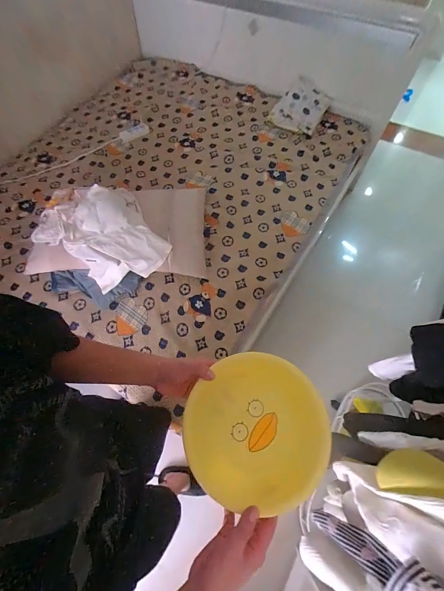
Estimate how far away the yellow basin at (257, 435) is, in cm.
46.8
